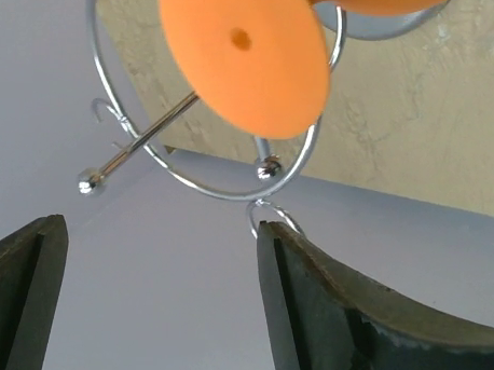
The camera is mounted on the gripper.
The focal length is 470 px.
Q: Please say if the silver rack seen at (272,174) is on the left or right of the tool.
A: Right.
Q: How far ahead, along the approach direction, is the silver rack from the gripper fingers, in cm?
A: 4.8cm.
